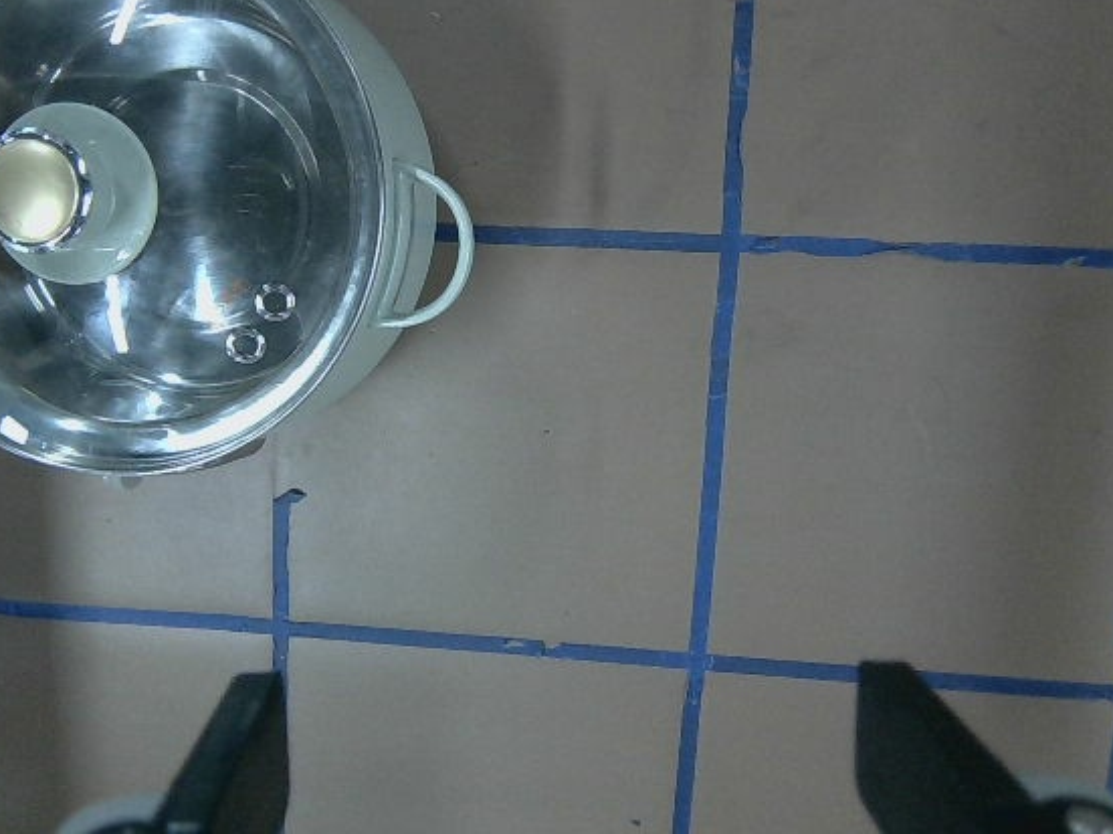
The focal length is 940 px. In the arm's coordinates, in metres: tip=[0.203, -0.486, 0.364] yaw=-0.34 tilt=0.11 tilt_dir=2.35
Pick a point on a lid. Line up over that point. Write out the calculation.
Lid: pixel (116, 168)
Spot straight below the gripper: (583, 410)
Error right in the picture ~ -0.175 m
Error up in the picture ~ 0.116 m
Picture right, in the arm's axes = (cos(yaw), sin(yaw)) = (cos(-0.34), sin(-0.34)) = (0.943, -0.333)
Picture up, in the arm's axes = (-sin(yaw), cos(yaw)) = (0.333, 0.943)
Move = error right * picture right + error up * picture up = -0.175 * (0.943, -0.333) + 0.116 * (0.333, 0.943) = (-0.126, 0.168) m
New position = tip + move = (0.203, -0.486) + (-0.126, 0.168) = (0.077, -0.318) m
Distance to move = sqrt((-0.126)**2 + 0.168**2) = 0.210 m
Already lined up (within 0.02 m)? 0.210 >= 0.02, so no
